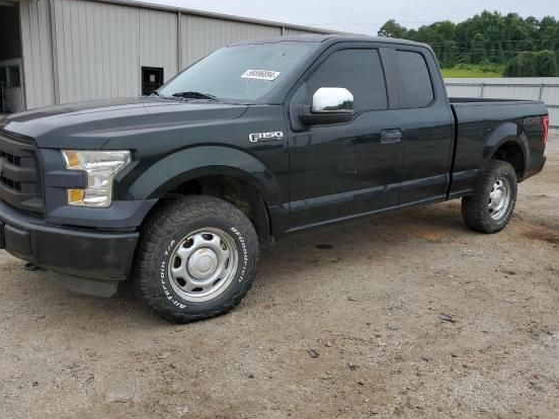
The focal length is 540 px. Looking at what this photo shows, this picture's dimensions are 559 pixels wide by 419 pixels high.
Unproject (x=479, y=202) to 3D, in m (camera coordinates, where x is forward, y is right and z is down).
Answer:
(5.71, 2.12, -0.07)

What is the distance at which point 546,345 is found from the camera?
134 inches

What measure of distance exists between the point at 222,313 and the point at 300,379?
2.96ft

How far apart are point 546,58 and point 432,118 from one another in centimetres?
7259

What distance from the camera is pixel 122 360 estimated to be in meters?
3.12

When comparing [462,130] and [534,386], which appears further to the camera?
[462,130]

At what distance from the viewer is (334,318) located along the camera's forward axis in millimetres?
3726

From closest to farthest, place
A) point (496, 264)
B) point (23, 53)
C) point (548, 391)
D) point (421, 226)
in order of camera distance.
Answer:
point (548, 391) < point (496, 264) < point (421, 226) < point (23, 53)

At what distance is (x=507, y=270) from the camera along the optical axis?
480cm

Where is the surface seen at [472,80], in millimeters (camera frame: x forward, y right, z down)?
(25092, 9002, -6026)

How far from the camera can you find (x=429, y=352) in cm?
327

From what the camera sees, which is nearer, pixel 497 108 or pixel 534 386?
pixel 534 386

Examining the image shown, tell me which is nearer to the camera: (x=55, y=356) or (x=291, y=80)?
(x=55, y=356)

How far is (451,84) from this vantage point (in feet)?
85.4

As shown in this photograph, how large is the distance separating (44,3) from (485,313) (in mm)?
18092

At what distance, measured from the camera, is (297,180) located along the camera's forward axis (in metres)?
3.93

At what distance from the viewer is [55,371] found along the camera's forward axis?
9.78ft

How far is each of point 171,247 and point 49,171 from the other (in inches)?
32.6

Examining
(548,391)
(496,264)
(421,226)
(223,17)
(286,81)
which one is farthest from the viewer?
(223,17)

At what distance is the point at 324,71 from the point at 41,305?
2674 millimetres

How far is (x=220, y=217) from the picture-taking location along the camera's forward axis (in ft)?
11.6

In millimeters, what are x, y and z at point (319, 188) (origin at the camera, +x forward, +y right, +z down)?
(4087, 302, -157)

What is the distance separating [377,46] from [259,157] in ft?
5.77
